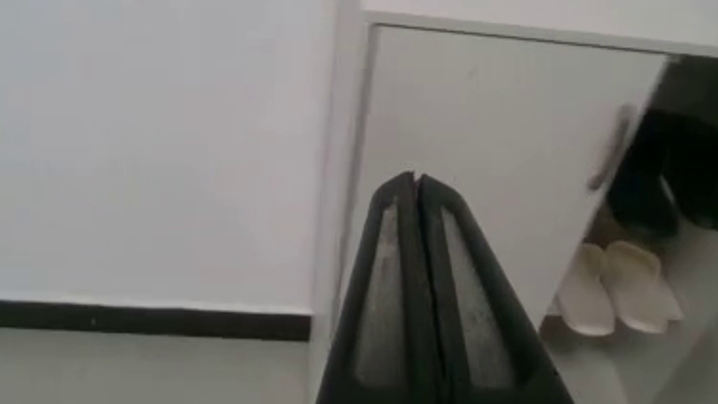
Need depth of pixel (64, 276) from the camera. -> 1.011 metres
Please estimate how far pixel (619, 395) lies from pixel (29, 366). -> 0.963 metres
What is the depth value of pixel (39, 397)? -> 0.998 metres
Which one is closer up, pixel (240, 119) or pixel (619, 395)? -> pixel (240, 119)
